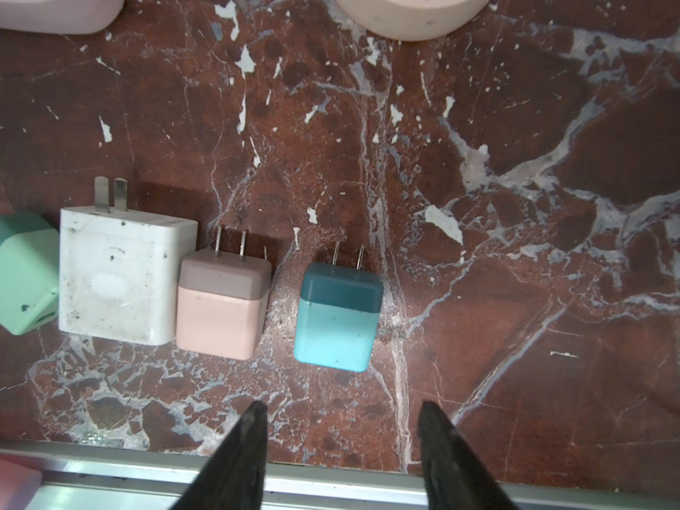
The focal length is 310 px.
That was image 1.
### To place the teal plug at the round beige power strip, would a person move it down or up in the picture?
up

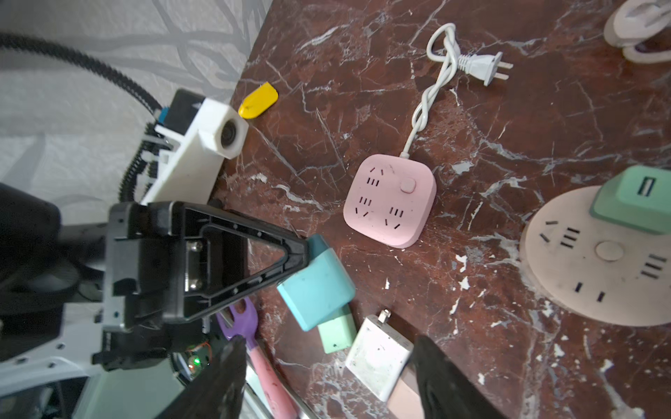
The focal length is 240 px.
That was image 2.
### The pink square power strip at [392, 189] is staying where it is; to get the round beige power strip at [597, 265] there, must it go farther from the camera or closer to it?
farther

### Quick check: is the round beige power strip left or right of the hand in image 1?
right

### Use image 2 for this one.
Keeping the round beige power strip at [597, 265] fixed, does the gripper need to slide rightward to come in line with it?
yes

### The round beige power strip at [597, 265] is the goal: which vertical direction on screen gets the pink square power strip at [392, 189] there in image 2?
down

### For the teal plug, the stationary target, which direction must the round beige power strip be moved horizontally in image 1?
left

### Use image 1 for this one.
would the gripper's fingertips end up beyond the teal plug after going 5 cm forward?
no

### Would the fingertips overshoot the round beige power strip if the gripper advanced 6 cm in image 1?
no

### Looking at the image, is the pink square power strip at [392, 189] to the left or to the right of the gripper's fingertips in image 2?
right

